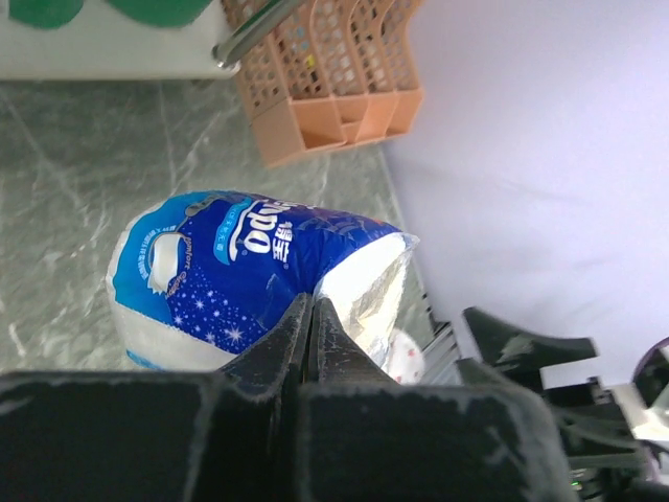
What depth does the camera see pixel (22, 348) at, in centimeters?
36.5
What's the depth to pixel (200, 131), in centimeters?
51.4
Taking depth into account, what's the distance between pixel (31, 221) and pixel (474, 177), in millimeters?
637
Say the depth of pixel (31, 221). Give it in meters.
0.381
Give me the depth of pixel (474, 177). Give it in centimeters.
71.8
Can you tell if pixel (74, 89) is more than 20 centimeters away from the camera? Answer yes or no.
Yes.
